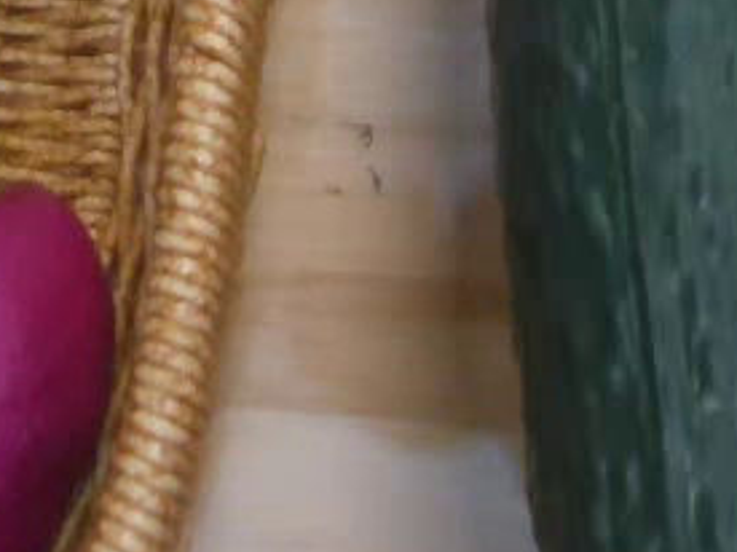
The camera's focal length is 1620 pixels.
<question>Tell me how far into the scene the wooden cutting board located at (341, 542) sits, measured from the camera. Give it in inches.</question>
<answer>10.1 inches</answer>
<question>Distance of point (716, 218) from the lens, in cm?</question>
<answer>15.6 centimeters</answer>
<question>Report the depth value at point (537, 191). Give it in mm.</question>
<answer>162 millimeters</answer>
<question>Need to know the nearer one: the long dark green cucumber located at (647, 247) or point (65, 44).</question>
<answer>The long dark green cucumber located at (647, 247)</answer>
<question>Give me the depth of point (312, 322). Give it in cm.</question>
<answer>26.5 centimeters</answer>
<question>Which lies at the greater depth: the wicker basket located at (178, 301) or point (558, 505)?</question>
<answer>The wicker basket located at (178, 301)</answer>
